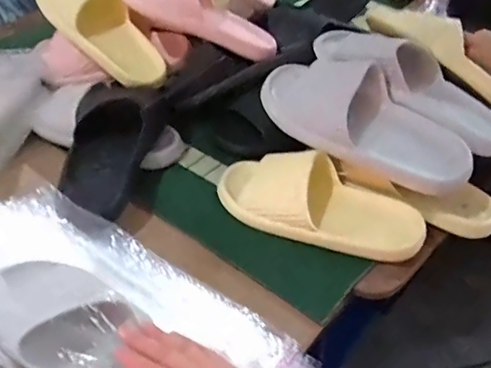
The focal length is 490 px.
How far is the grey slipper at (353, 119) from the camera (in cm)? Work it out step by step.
Opposite edges: (266, 78), (473, 166)
Actual span parallel to the image plane ≈ 27.8 cm
Apparent span = √((473 - 266)² + (166 - 78)²) = 225 px
Depth = focal length · actual span / apparent span = 490 · 27.8 / 225 = 60.5 cm
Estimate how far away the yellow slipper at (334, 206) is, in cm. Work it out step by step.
Opposite edges: (222, 173), (426, 228)
Actual span parallel to the image plane ≈ 26.1 cm
Apparent span = √((426 - 222)² + (228 - 173)²) = 211 px
Depth = focal length · actual span / apparent span = 490 · 26.1 / 211 = 60.6 cm
